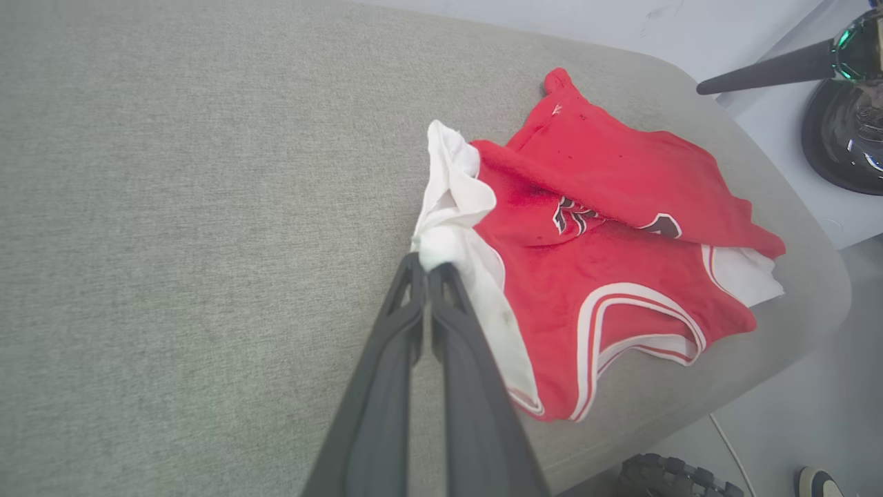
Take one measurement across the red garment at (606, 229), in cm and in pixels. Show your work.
True span ≈ 26.5 cm
Edges: (541, 101), (673, 359)
Span in pixels = √((673 - 541)² + (359 - 101)²) = 290 px
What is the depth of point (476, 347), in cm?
6.9
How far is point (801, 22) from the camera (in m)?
0.840
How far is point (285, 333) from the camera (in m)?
0.188
